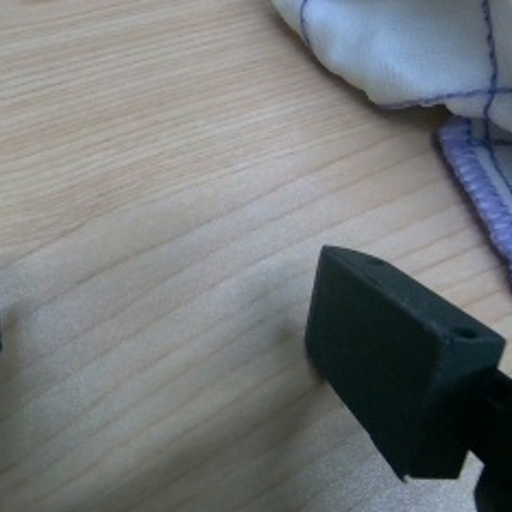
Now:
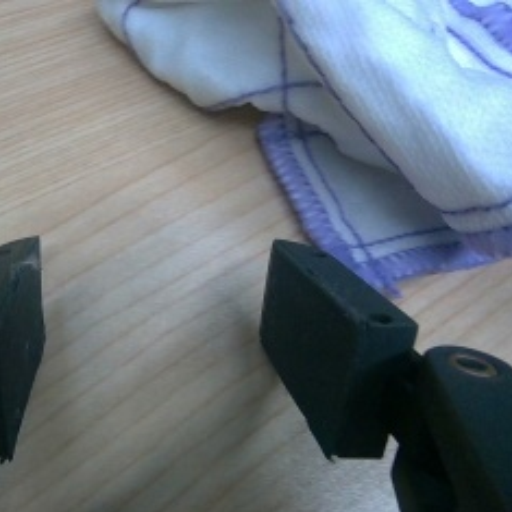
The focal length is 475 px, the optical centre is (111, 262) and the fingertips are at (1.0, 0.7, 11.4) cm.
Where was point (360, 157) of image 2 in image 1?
out of view
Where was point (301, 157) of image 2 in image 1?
[487, 166]
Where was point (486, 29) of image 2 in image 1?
out of view
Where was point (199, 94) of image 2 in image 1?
[382, 91]
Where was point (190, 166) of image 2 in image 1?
[365, 164]
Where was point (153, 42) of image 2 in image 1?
[335, 32]
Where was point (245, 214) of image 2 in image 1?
[424, 218]
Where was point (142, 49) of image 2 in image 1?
[320, 38]
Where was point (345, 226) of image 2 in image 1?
out of view
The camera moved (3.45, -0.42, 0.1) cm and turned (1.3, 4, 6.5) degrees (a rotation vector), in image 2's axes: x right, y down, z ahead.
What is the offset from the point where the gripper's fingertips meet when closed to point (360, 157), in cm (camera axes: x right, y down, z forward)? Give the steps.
Match in image 1: out of view, so can't triangulate
Depth by eye ≈ 12.3 cm
Right of the camera = (x − centre x) × depth ÷ focal length = (360 − 111) × 12.3 ÷ 475 = 6.4 cm
Down from the camera = (y − centre y) × depth ÷ focal length = (157 − 262) × 12.3 ÷ 475 = -2.7 cm
Offset = (right, down, depth) − fingertips = (6.4, -2.7, 12.3) − (1.0, 0.7, 11.4) = (5.4, -3.4, 0.9) cm
Between the fingers? no
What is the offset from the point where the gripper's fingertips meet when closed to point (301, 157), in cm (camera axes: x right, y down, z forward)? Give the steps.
Match in image 1: (487, 166)
Lens distortion: small
Corrected for the turn = (487, 166) rotated by (-1.3, -4, -6.5) degrees = (422, 144)
Shift in x = 422 − 301 = 121 px
Pixels from centre = 422 − 111 = 311 px
Depth = (focal length × move right − pixels from centre × move ahead) ÷ shift = (475 × 3.45 − 311 × 0.1) ÷ 121 = (1638.75 − 31.1) ÷ 121 = 1607.65 ÷ 121 = 13.3 cm
Right of the camera = (x − centre x) × depth ÷ focal length = (301 − 111) × 13.3 ÷ 475 = 5.3 cm
Down from the camera = (y − centre y) × depth ÷ focal length = (157 − 262) × 13.3 ÷ 475 = -2.9 cm
Offset = (right, down, depth) − fingertips = (5.3, -2.9, 13.3) − (1.0, 0.7, 11.4) = (4.3, -3.6, 1.9) cm
Between the fingers? no
